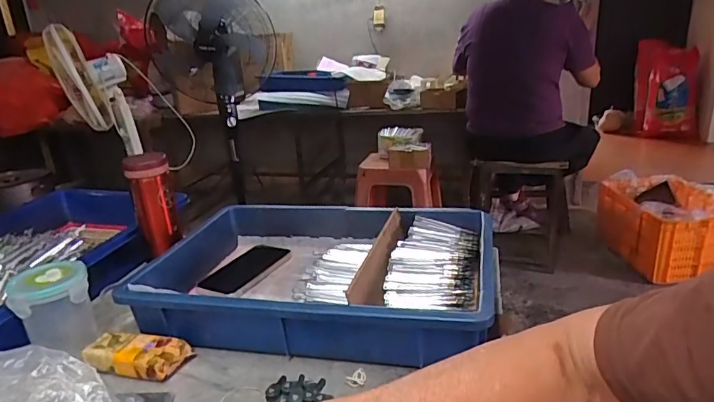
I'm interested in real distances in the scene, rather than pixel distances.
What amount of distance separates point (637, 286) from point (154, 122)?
2.036m

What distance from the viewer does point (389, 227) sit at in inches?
26.09

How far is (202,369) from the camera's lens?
527mm

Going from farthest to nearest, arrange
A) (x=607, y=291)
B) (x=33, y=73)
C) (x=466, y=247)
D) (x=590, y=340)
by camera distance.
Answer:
(x=33, y=73)
(x=607, y=291)
(x=466, y=247)
(x=590, y=340)

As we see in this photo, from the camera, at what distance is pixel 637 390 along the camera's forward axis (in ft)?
0.890

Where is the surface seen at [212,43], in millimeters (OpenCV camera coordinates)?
(-494, -537, 1637)

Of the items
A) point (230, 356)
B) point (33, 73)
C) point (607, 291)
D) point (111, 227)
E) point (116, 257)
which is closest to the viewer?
point (230, 356)

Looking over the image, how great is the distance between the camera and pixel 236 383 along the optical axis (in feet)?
1.659

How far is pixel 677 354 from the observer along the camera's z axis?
9.89 inches

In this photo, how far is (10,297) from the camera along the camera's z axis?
497 mm

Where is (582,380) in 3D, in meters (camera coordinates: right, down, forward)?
(0.147, 0.117, 0.313)

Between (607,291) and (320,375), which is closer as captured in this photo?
(320,375)

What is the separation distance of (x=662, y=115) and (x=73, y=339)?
272.8 cm

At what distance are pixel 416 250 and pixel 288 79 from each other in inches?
61.61

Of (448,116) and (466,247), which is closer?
(466,247)

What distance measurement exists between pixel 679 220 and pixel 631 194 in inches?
13.18

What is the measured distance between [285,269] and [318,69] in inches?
57.56

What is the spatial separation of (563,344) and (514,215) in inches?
73.27

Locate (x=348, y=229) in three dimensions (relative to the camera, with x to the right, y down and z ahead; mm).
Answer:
(-13, 44, 738)

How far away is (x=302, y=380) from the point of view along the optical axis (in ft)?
1.590

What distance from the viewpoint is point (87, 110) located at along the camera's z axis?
5.551 feet

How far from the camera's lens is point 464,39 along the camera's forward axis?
153.5cm

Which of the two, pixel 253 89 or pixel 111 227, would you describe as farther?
pixel 253 89
